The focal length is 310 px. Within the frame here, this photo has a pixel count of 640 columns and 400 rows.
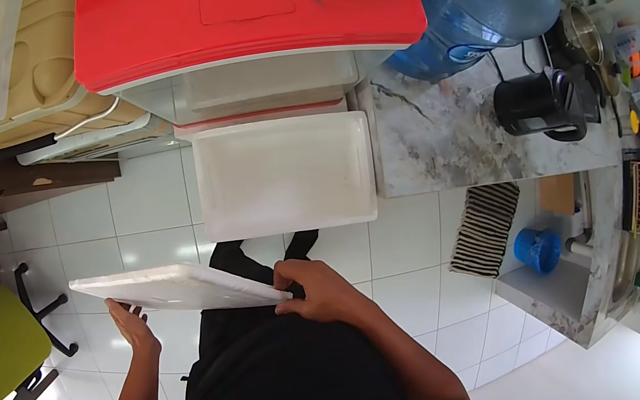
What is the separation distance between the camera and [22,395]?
756 mm

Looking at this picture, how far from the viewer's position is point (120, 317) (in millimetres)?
463

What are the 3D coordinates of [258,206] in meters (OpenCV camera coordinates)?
(-0.154, 0.016, 0.775)

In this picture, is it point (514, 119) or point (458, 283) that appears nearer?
point (514, 119)

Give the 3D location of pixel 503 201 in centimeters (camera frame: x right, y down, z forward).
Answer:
(102.2, -0.4, 151.8)

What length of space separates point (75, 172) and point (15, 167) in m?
0.313

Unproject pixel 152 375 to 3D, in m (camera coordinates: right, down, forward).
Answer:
(-0.284, 0.311, 0.429)

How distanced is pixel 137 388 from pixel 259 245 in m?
0.938

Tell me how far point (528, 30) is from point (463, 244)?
4.346 ft

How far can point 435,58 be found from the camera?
0.508 meters

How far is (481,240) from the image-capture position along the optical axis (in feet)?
4.995

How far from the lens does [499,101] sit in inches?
25.36

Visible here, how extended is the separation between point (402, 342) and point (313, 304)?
149 mm

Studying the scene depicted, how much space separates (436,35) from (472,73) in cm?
27.0

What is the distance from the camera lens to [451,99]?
2.100ft

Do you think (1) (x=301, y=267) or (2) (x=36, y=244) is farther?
(2) (x=36, y=244)

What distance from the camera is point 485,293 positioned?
156.5 centimetres

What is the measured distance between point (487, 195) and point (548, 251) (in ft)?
1.661

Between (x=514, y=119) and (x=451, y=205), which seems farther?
(x=451, y=205)

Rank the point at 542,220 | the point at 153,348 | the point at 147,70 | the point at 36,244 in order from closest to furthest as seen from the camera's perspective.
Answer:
the point at 147,70 < the point at 153,348 < the point at 36,244 < the point at 542,220

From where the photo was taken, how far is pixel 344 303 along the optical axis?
0.427 m

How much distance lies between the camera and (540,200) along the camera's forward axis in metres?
1.522

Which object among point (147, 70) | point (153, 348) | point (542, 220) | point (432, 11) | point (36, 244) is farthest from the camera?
point (542, 220)
